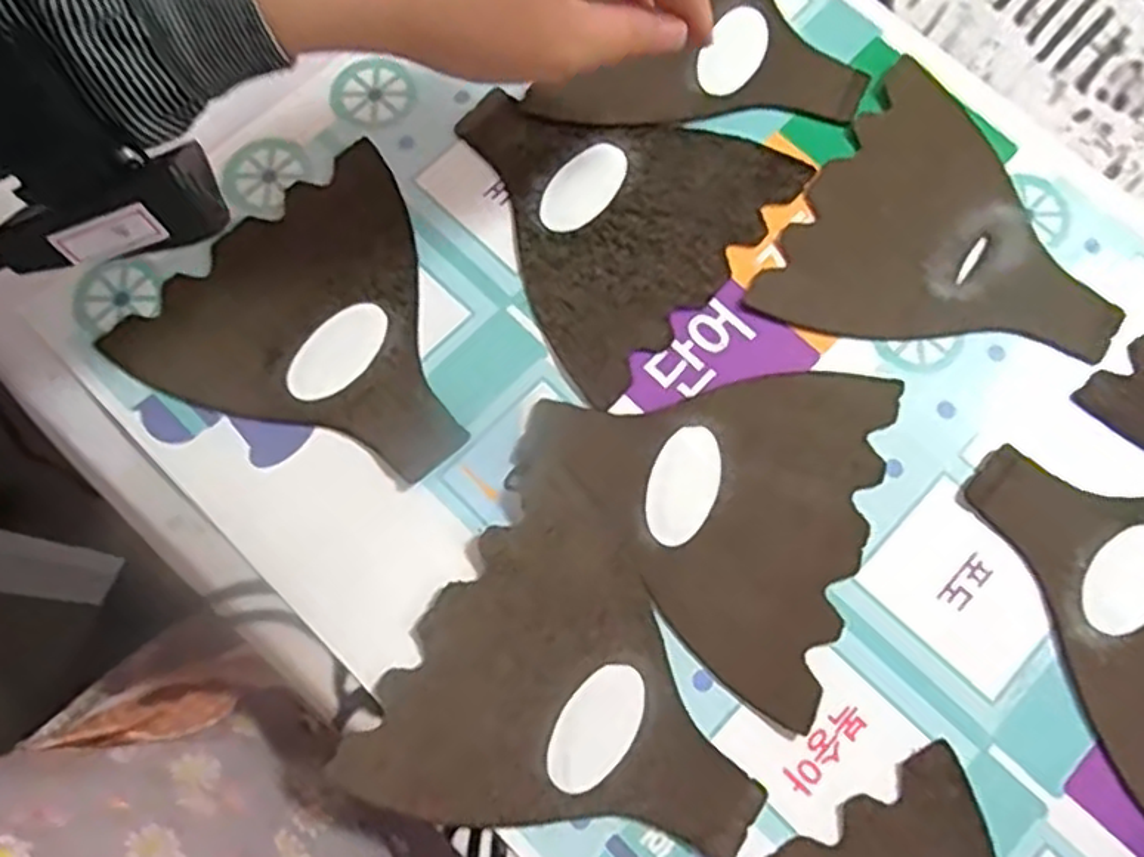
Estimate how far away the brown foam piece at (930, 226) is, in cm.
36.3
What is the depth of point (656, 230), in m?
0.38
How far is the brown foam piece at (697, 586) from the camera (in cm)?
34.0
